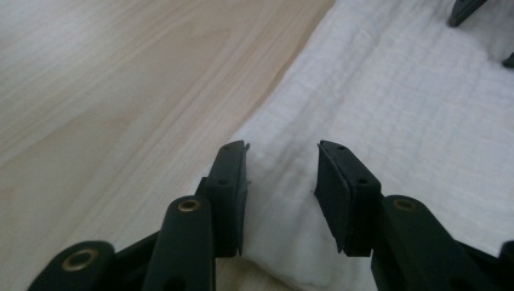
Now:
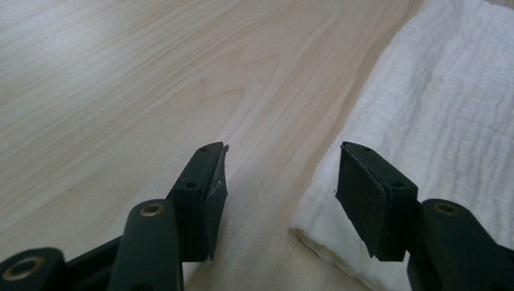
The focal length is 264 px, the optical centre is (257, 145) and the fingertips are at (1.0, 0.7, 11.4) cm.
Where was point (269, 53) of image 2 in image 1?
out of view
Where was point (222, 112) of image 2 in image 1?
[210, 50]
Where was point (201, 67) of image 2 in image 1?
[188, 11]
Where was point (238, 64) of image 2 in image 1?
[223, 7]
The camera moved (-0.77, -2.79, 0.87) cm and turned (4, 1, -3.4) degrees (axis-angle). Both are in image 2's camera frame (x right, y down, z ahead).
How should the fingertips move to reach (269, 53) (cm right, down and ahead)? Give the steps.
In image 1: out of view, so can't triangulate
Depth ≈ 17.8 cm
Right of the camera = (x - centre x) · depth / focal length = (269 - 257) · 17.8 / 264 = 0.8 cm
Down from the camera = (y - centre y) · depth / focal length = (53 - 145) · 17.8 / 264 = -6.2 cm
From the fingertips = (right, down, depth) - fingertips = (0.8, -6.2, 17.8) - (1.0, 0.7, 11.4) = (-0.2, -6.9, 6.4) cm
Between the fingers? no
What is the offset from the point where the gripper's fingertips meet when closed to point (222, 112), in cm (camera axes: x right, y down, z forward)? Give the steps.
In image 1: (210, 50)
Lens distortion: small
Without the rotation = (210, 50) rotated by (-4, -1, 3.4) degrees = (211, 67)
Shift in y = 67 - 112 = -45 px
Pixels from centre = 67 - 145 = -78 px
Depth = (focal length · move down - pixels from centre · move ahead) / shift = (264 · (-2.79) - (-78) · 0.87) / (-45) = (-736.56 - (-67.86)) / (-45) = -668.7 / (-45) = 14.9 cm
Right of the camera = (x - centre x) · depth / focal length = (222 - 257) · 14.9 / 264 = -2.0 cm
Down from the camera = (y - centre y) · depth / focal length = (112 - 145) · 14.9 / 264 = -1.9 cm
From the fingertips = (right, down, depth) - fingertips = (-2.0, -1.9, 14.9) - (1.0, 0.7, 11.4) = (-3.0, -2.6, 3.5) cm
Between the fingers? no
